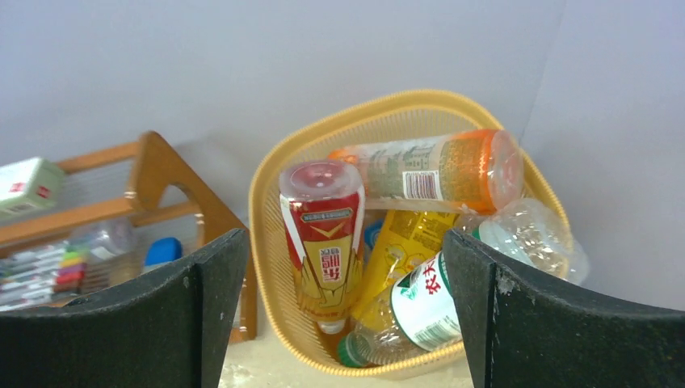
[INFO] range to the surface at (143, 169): 37.9 cm
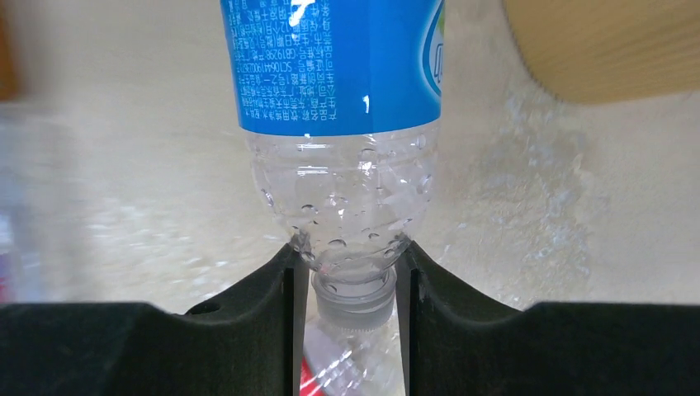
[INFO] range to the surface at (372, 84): 8.7 cm
